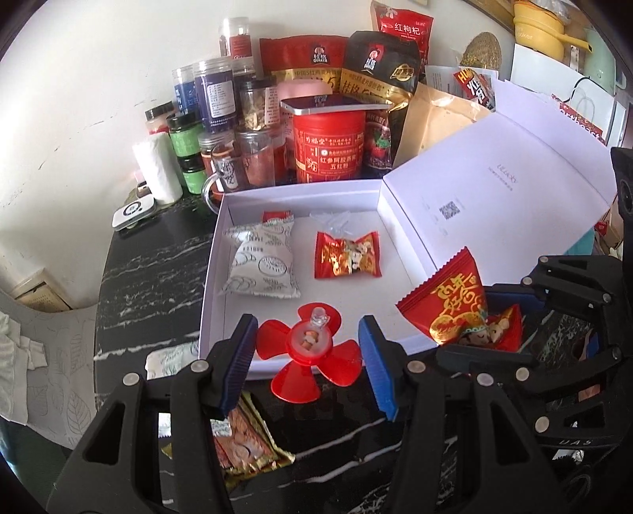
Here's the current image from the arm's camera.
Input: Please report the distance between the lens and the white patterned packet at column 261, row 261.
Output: Roughly 25.1 centimetres from the viewpoint.
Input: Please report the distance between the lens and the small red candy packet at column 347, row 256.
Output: Roughly 28.2 centimetres from the viewpoint.
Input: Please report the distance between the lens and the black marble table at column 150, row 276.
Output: Roughly 30.4 centimetres from the viewpoint.
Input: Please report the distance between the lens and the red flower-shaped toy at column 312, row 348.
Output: Roughly 10.9 centimetres from the viewpoint.
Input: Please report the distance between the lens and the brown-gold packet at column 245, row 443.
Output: Roughly 15.0 centimetres from the viewpoint.
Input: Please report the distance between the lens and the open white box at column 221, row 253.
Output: Roughly 26.6 centimetres from the viewpoint.
